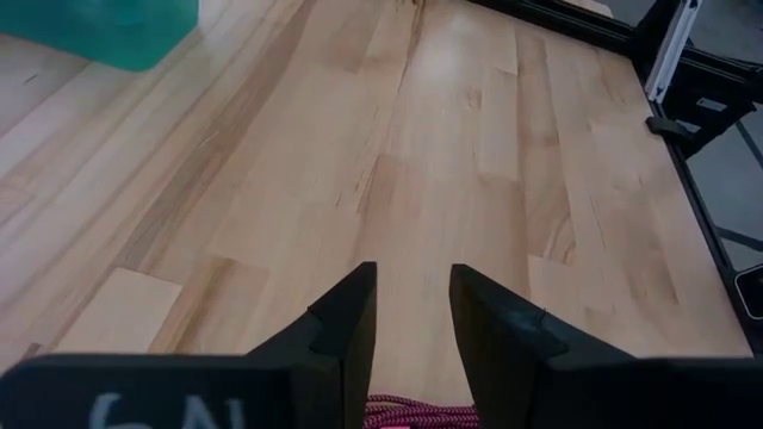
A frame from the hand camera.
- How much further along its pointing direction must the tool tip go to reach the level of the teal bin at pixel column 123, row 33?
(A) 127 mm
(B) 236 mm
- B
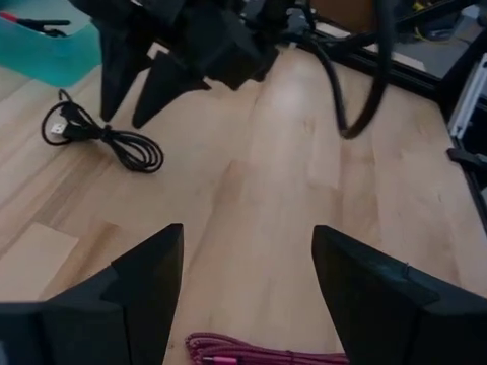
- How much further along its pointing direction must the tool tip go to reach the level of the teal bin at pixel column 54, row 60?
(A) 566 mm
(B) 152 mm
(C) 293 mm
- C
